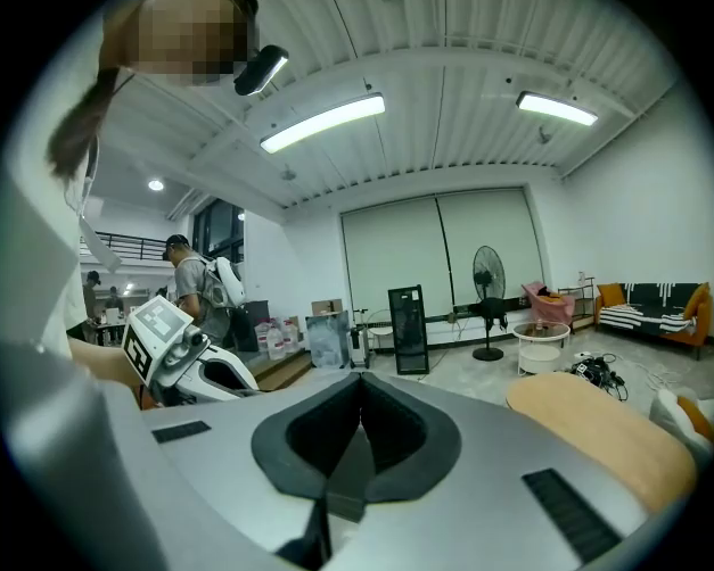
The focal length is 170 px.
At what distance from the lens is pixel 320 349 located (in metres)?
2.45

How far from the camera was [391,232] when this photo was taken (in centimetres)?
296.7

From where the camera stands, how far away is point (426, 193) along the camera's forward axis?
272.6 centimetres

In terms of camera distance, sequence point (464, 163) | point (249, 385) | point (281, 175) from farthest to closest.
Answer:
point (464, 163)
point (281, 175)
point (249, 385)

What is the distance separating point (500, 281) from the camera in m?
1.81

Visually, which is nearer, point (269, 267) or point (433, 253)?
point (433, 253)

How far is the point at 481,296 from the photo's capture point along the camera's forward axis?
1.99 m

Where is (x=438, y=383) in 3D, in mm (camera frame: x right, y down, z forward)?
(875, 1055, 1570)

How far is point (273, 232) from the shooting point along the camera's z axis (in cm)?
341.4

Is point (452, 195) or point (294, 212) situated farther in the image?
point (294, 212)

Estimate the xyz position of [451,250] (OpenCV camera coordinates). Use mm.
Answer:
(1617, -603, 2684)

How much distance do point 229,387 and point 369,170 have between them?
309.3cm

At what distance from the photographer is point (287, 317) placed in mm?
3224

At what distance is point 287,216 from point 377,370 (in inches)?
129.58

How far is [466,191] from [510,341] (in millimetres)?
2677

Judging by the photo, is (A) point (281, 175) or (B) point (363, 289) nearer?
(A) point (281, 175)

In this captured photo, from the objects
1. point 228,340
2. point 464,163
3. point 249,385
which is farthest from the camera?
point 228,340

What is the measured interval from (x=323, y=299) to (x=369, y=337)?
3.428 ft

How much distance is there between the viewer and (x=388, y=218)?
9.775ft

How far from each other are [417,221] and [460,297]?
1.53 m

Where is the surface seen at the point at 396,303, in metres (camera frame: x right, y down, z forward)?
(0.465, 0.206, 1.955)

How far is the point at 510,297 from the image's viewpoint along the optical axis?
235.8 centimetres

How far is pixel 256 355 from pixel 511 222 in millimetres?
4898
